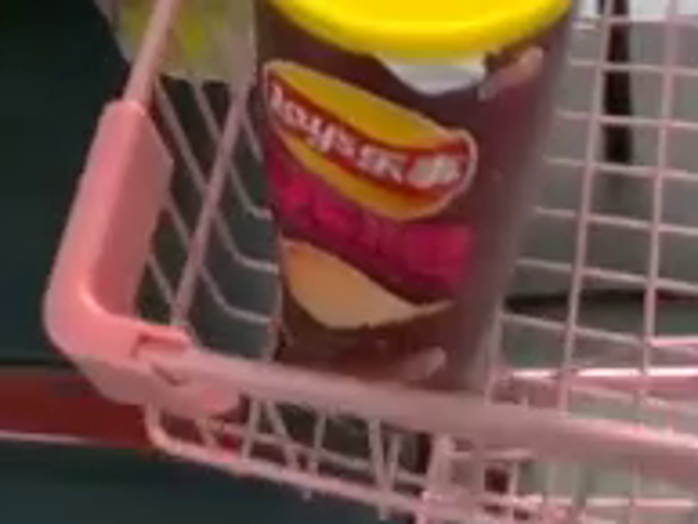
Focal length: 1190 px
How far back from the surface at column 479, row 215 is the surface at column 110, row 1 along the optical axis, in m?
Answer:
around 0.330 m
Find the distance between the surface at column 52, row 52 and the camera. Measure in m.
Answer:
around 0.642 m
With the surface at column 392, row 341 as zero, what's the depth of the surface at column 27, row 457, in m?
Answer:
around 0.646 m
Tell me the distance between the camera and the surface at column 435, row 193. Measure in m.
Answer:
around 0.253 m
